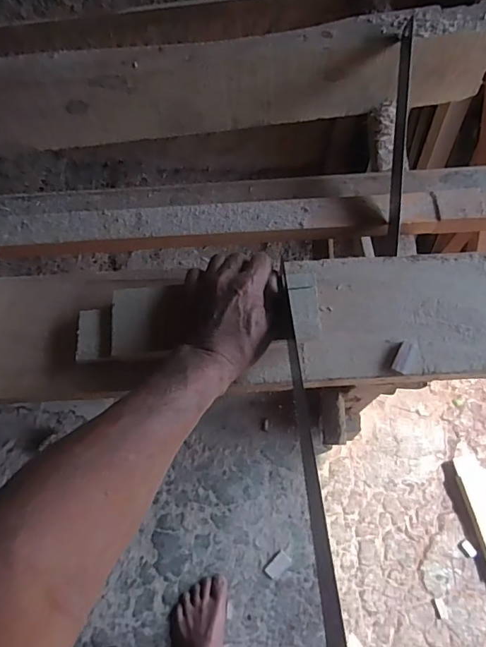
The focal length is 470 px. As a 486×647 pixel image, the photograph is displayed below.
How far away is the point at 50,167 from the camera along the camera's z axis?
1165 mm

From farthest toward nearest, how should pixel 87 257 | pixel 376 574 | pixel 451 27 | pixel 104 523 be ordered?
pixel 87 257, pixel 376 574, pixel 451 27, pixel 104 523

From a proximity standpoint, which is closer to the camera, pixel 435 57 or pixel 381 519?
pixel 435 57

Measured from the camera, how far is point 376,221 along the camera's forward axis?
63.8 centimetres

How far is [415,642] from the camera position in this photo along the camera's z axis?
3.301 feet

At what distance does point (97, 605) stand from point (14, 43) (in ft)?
3.759

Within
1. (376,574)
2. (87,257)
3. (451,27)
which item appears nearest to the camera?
(451,27)

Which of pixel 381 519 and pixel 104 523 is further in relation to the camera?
pixel 381 519

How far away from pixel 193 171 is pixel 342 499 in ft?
3.006

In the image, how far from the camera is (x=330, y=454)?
1128 millimetres

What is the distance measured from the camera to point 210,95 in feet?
2.203

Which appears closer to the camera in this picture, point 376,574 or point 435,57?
point 435,57

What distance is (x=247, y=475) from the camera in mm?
1114

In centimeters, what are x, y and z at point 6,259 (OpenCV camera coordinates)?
(-56.1, -15.5, 113.9)

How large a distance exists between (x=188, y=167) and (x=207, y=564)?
97.3 cm

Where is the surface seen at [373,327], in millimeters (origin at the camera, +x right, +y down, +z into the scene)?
(140, 4, 504)

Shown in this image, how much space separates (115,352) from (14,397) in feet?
0.411

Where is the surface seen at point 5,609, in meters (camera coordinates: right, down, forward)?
(-0.106, 0.127, 0.223)

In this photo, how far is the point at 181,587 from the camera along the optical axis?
105.4cm

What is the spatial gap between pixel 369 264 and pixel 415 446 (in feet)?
2.427

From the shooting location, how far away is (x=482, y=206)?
2.040 feet

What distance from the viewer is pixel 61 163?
1177mm

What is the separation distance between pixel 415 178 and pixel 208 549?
878mm
